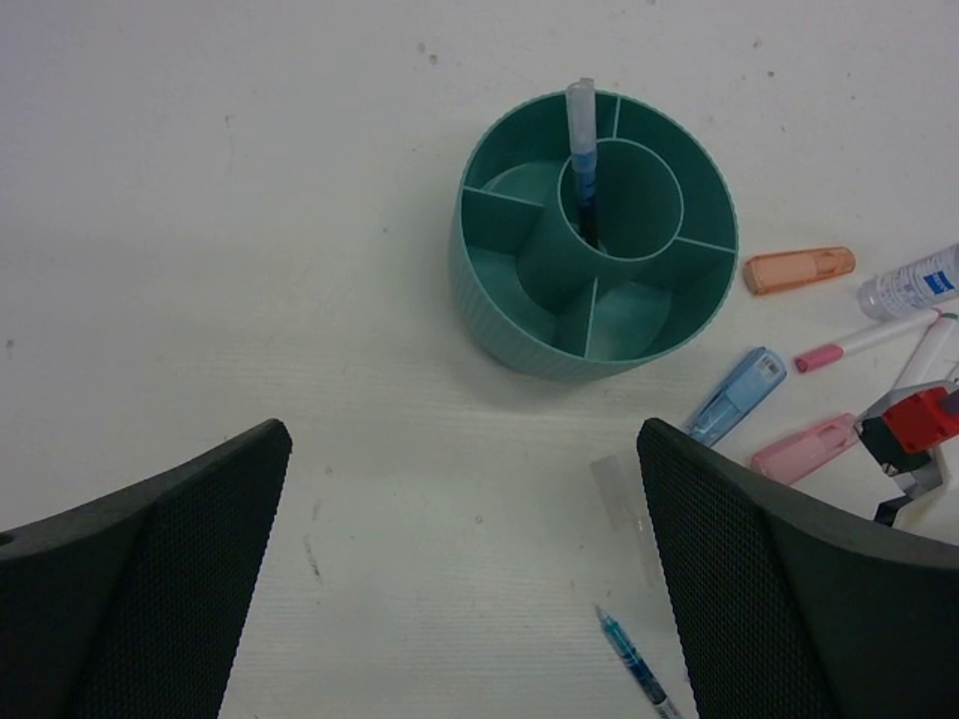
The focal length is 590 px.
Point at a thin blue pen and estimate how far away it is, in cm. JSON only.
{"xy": [615, 632], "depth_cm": 34.6}
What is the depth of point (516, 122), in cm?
30.7
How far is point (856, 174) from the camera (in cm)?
44.2
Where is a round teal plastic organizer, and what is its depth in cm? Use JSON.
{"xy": [567, 310], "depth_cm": 32.7}
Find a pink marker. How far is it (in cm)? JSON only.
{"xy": [797, 456], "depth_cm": 37.7}
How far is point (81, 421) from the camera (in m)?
0.325
